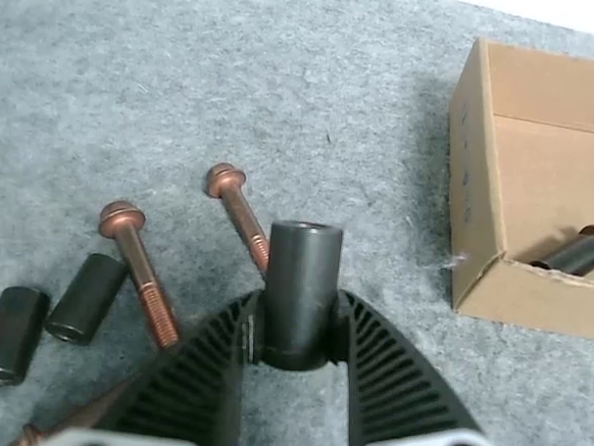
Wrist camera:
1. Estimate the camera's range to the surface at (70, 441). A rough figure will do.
It's roughly 3 in from the lens.
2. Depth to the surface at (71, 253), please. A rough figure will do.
The camera is 8 in from the surface at (71, 253).
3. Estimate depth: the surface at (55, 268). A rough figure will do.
Approximately 8 in.
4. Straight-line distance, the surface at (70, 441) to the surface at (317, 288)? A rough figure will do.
I'd say 3 in.
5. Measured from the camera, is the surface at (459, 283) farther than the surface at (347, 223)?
No.
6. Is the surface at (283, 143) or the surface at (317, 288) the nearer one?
Pretty sure it's the surface at (317, 288).
